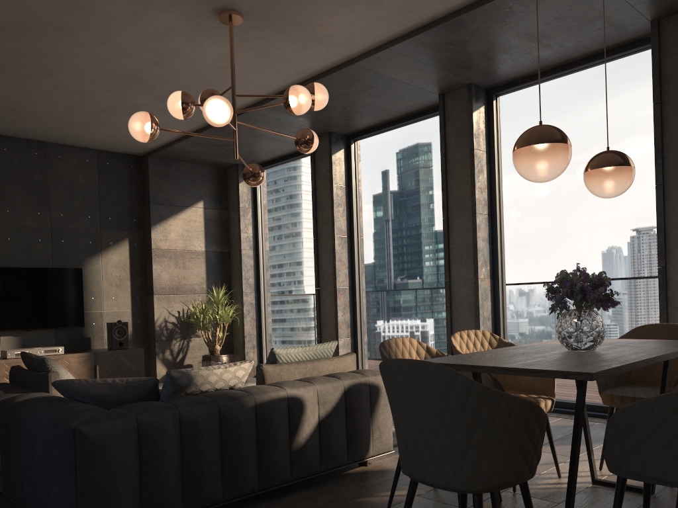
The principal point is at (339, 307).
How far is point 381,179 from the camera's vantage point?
6.63 metres

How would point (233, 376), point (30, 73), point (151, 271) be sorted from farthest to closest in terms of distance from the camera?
point (151, 271) > point (30, 73) > point (233, 376)

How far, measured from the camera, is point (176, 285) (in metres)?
7.85

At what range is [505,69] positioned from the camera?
16.7 ft

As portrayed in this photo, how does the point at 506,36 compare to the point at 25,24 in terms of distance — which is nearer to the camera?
the point at 25,24

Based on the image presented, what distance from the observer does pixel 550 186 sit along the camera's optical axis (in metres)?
5.18

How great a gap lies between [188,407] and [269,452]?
0.52 meters

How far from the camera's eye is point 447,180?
5.65 m

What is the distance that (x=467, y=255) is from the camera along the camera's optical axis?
18.1 ft

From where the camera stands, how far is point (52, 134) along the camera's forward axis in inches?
262

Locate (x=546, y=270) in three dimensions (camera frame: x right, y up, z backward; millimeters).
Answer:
(1859, 335, -5236)

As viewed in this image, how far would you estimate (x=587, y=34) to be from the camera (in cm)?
446

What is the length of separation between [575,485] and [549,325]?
3.15 meters

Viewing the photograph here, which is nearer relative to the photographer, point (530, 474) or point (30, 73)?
point (530, 474)

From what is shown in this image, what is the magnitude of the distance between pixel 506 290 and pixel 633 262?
1165 mm

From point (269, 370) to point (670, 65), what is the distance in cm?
360

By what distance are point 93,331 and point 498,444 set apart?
6436 mm

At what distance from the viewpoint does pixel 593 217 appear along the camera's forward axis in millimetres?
4919

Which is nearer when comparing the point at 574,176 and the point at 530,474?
the point at 530,474

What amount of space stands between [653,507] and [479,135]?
12.1 feet

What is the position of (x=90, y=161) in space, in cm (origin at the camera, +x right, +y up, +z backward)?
(-310, 182, -728)

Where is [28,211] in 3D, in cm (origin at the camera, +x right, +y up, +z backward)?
(-360, 112, -679)

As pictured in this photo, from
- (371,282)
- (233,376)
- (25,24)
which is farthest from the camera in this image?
(371,282)
